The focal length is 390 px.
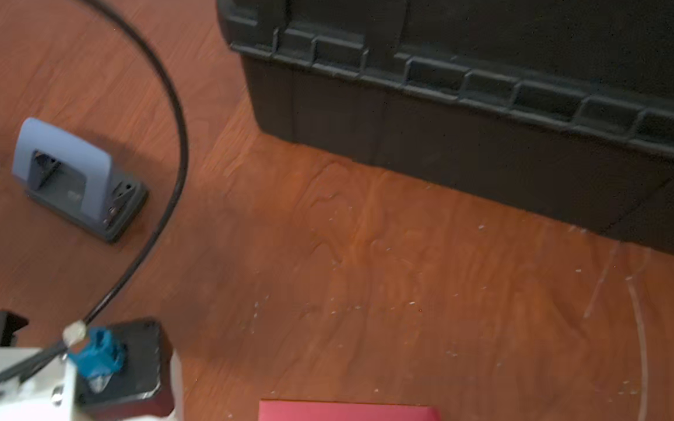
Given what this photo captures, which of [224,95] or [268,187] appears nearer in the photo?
[268,187]

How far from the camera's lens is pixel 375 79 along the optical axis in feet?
0.823

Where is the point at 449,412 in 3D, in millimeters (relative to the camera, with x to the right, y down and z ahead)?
(68, 118, 249)

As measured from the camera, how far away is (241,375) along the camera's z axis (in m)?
0.248

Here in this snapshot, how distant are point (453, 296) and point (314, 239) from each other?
0.348 ft

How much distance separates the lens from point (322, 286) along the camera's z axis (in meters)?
0.286

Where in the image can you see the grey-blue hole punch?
(76, 177)

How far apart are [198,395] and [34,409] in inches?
4.90

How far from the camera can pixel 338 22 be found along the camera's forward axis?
0.245 m

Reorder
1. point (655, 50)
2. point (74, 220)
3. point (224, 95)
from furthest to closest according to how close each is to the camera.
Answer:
point (224, 95), point (74, 220), point (655, 50)

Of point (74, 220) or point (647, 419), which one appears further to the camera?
point (74, 220)

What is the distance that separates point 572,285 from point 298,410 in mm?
205

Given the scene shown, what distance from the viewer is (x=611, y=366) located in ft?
0.890

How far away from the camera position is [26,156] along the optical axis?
11.21 inches

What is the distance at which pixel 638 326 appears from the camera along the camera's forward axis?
11.25 inches

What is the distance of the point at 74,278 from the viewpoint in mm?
272

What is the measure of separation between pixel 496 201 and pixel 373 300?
0.404ft

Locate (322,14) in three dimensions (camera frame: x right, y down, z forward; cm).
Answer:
(-1.1, -10.6, 24.4)
